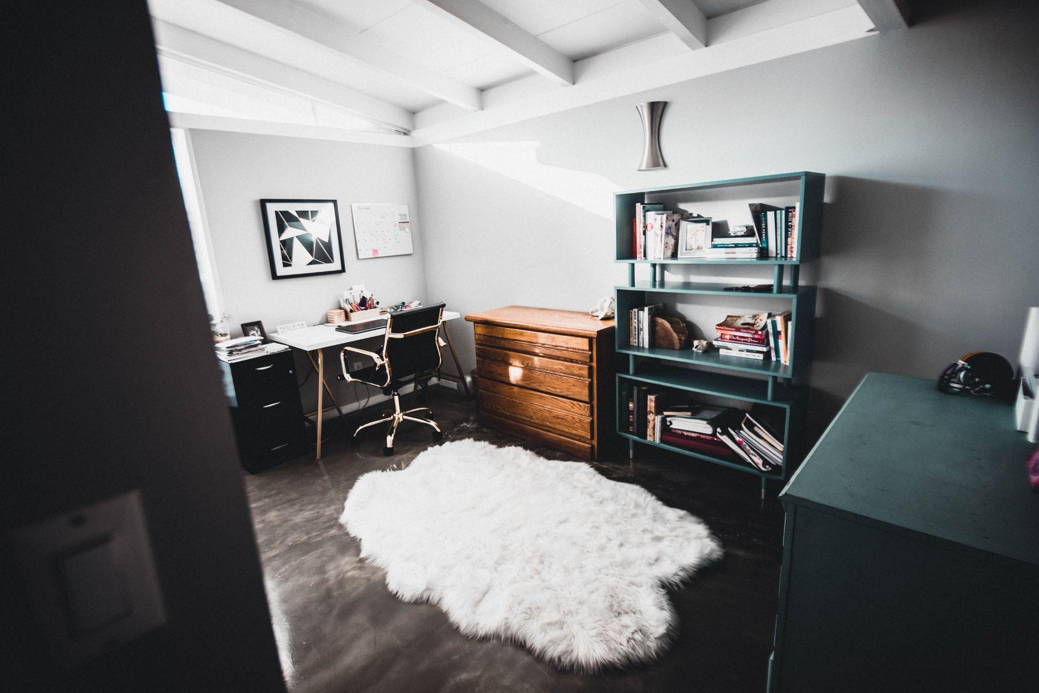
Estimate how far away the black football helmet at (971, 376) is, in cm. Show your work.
Endpoints: (940, 374), (1014, 380)
Physical span ≈ 27.7 cm
Apparent span = √((1014 − 940)² + (380 − 374)²) = 74 px
Focal length ≈ 490 px
Depth = focal length × physical span ÷ apparent span = 490 × 27.7 ÷ 74 = 183.4 cm
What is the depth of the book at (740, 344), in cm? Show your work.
Endpoints: (712, 341), (769, 350)
Physical span ≈ 31.6 cm
Apparent span = √((769 − 712)² + (350 − 341)²) = 58 px
Depth = focal length × physical span ÷ apparent span = 490 × 31.6 ÷ 58 = 267.0 cm
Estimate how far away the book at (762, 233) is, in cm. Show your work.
Endpoints: (763, 203), (761, 256)
Physical span ≈ 26.8 cm
Apparent span = √((763 − 761)² + (256 − 203)²) = 53 px
Depth = focal length × physical span ÷ apparent span = 490 × 26.8 ÷ 53 = 247.8 cm
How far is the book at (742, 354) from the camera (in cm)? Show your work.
Endpoints: (718, 351), (765, 356)
Physical span ≈ 25.5 cm
Apparent span = √((765 − 718)² + (356 − 351)²) = 47 px
Depth = focal length × physical span ÷ apparent span = 490 × 25.5 ÷ 47 = 265.9 cm
